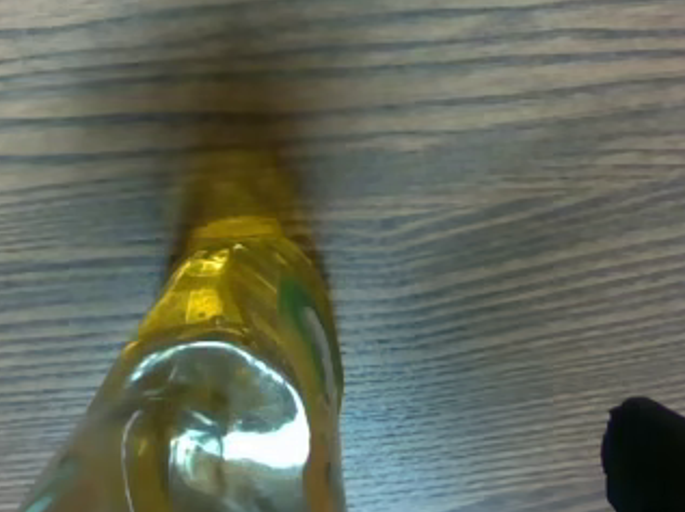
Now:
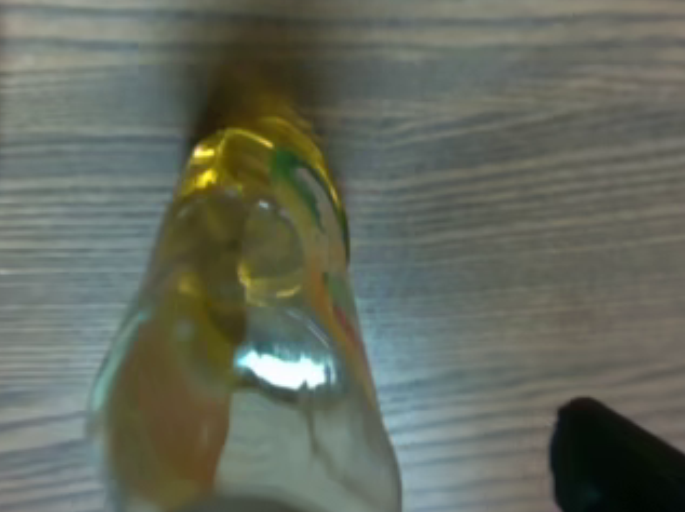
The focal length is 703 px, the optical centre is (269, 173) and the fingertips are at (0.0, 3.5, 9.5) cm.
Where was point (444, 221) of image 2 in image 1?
[468, 328]
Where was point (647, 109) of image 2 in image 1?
out of view
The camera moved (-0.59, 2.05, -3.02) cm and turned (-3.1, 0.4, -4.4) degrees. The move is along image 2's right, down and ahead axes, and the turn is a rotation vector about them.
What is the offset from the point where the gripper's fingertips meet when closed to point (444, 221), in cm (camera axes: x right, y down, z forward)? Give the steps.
Match in image 1: (468, 328)
Lens distortion: small
With the camera's turn undone = (468, 328) rotated by (3.1, -0.4, 4.4) degrees = (450, 303)
Disparity in y = 303 - 221 = 82 px
Pixels from centre = 303 - 173 = 130 px
Depth = (focal length × move down - pixels from centre × move ahead) / disparity = (703 × 2.05 - 130 × (-3.02)) / 82 = (1441.15 - (-392.6)) / 82 = 1833.75 / 82 = 22.4 cm
Right of the camera = (x - centre x) × depth / focal length = (444 - 269) × 22.4 / 703 = 5.6 cm
Down from the camera = (y - centre y) × depth / focal length = (221 - 173) × 22.4 / 703 = 1.5 cm
From the fingertips = (right, down, depth) - fingertips = (5.6, 1.5, 22.4) - (0.0, 3.5, 9.5) = (5.6, -2.0, 12.9) cm
Between the fingers? no
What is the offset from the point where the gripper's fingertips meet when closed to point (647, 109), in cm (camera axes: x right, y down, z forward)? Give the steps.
Match in image 1: out of view, so can't triangulate
Estimated depth ≈ 21.0 cm
Right of the camera = (x - centre x) × depth / focal length = (647 - 269) × 21.0 / 703 = 11.3 cm
Down from the camera = (y - centre y) × depth / focal length = (109 - 173) × 21.0 / 703 = -1.9 cm
From the fingertips = (right, down, depth) - fingertips = (11.3, -1.9, 21.0) - (0.0, 3.5, 9.5) = (11.3, -5.4, 11.5) cm
Between the fingers? no
